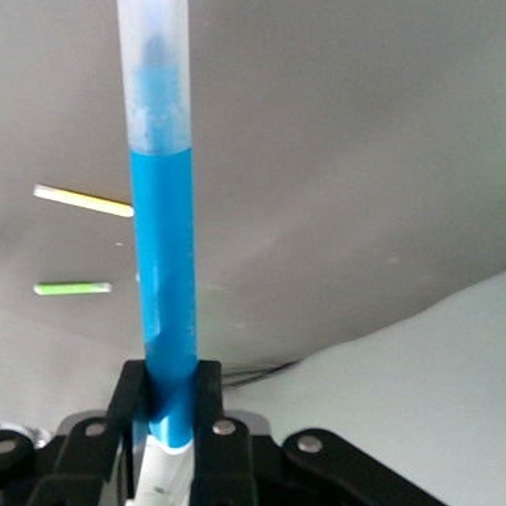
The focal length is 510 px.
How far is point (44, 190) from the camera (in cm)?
68.3
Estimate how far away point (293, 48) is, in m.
0.50
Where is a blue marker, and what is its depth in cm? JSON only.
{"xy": [152, 17], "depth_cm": 11.3}
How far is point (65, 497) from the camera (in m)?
0.09
